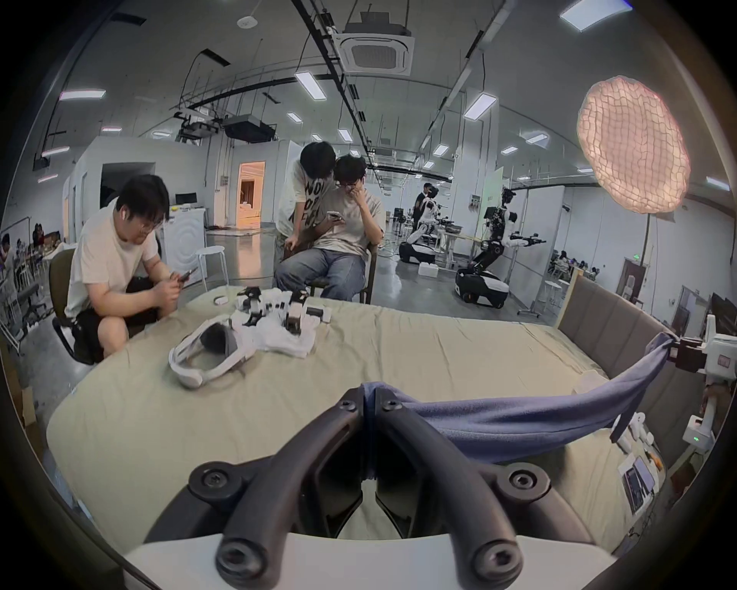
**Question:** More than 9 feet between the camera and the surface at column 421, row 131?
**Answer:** Yes.

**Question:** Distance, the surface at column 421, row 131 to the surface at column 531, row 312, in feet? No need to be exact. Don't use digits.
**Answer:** Twenty-two feet.

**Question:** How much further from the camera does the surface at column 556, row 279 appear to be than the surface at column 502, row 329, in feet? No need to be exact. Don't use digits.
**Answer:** Six feet.

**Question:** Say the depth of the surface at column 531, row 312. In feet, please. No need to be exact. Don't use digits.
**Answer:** Eight feet.

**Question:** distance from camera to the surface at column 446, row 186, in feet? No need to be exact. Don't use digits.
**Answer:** Twenty feet.

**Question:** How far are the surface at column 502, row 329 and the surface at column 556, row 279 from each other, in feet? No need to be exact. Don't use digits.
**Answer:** Ten feet.

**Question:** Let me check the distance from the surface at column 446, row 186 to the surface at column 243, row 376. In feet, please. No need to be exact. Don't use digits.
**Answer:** Twenty-four feet.

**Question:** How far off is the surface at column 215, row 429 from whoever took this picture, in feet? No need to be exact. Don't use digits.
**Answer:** One foot.

